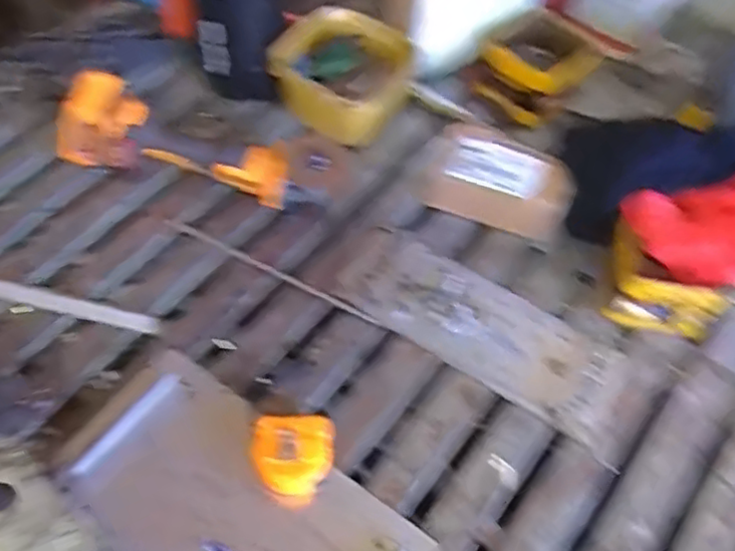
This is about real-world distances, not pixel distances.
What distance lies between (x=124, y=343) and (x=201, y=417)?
0.440 ft

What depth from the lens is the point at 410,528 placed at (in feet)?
2.178

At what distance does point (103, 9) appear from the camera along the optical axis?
1.129 meters

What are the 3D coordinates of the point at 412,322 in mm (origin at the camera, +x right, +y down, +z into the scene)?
(53, 60, 822)

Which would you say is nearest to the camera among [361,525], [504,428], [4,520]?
[361,525]

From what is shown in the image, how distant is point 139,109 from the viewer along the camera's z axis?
2.784 ft

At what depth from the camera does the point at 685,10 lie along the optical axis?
121.7 cm

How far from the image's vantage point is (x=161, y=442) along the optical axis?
2.323 ft

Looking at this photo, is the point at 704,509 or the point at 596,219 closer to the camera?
the point at 704,509

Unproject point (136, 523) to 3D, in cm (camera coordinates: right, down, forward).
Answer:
(-24.3, 25.9, 66.1)

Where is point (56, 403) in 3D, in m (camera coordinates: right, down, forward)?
(-0.352, 0.145, 0.725)

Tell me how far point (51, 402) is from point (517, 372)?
537 millimetres

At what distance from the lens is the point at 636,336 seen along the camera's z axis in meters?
0.839

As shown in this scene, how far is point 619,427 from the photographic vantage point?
77.3cm

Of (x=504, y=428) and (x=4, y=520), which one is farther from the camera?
(x=4, y=520)

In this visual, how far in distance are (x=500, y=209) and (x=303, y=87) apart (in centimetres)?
30.5

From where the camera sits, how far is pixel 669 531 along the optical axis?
2.321 feet

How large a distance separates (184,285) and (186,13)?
16.74 inches

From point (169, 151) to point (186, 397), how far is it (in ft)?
1.123

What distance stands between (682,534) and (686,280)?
28.4cm

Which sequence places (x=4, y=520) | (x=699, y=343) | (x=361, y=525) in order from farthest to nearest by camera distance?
(x=4, y=520) > (x=699, y=343) > (x=361, y=525)

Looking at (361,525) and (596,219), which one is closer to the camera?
(361,525)

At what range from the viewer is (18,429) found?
0.665 m
